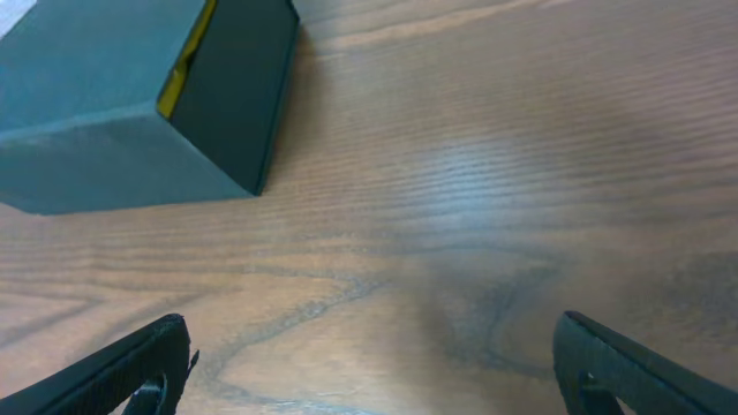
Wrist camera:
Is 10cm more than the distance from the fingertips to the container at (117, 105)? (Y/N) N
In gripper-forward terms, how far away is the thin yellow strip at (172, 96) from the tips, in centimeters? about 11cm
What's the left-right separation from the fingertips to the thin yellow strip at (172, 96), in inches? left: 4in
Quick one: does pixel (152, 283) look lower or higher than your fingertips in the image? higher
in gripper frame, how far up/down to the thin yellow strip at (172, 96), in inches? up: 2in
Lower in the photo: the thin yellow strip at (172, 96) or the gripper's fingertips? the gripper's fingertips
